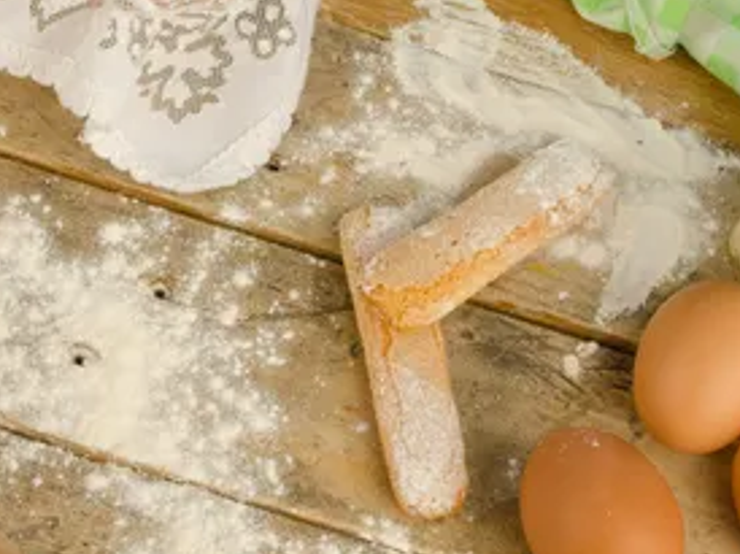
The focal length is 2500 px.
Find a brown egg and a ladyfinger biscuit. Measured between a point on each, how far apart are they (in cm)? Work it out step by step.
Brown egg: at (600, 520), depth ≈ 72.9 cm
Ladyfinger biscuit: at (409, 393), depth ≈ 76.6 cm
Offset in the image plane ≈ 6.4 cm
Depth offset = 76.6 − 72.9 = 3.7 cm
Straight-line distance = √(offset in the image plane² + depth offset²) = √(6.4² + 3.7²) = 7.4 cm
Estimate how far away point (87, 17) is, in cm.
79.6
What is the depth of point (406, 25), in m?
0.846
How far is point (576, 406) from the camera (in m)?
0.790
